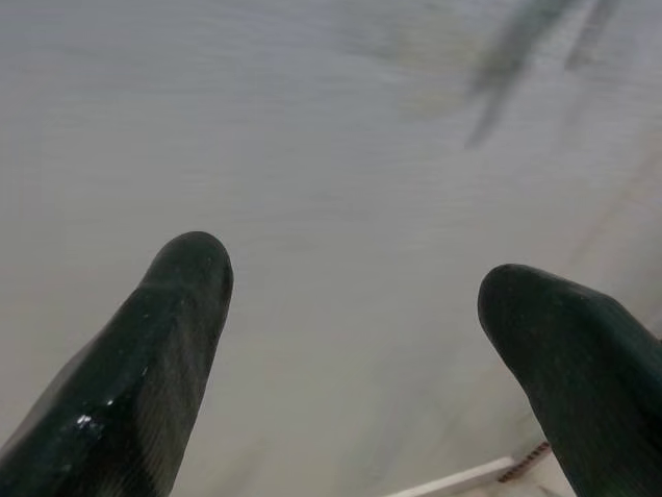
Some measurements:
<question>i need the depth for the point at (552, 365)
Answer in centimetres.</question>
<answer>Approximately 7.5 centimetres.</answer>
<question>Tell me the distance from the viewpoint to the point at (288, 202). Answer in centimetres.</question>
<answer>Estimated at 22.7 centimetres.</answer>
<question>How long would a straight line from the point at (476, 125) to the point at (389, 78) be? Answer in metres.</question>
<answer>About 0.065 metres apart.</answer>
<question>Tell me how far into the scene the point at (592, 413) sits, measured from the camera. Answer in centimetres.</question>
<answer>6.5 centimetres from the camera.</answer>
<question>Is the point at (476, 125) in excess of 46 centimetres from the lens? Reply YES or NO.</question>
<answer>NO.</answer>
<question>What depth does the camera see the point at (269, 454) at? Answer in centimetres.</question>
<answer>Around 45.1 centimetres.</answer>
